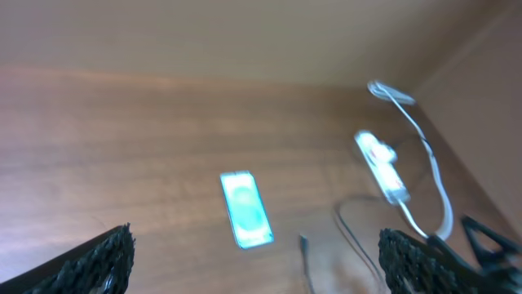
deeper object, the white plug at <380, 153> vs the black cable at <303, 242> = white plug
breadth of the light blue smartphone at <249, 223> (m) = 0.072
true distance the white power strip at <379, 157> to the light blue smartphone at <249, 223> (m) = 0.389
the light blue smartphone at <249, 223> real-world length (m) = 0.154
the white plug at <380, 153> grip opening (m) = 0.066
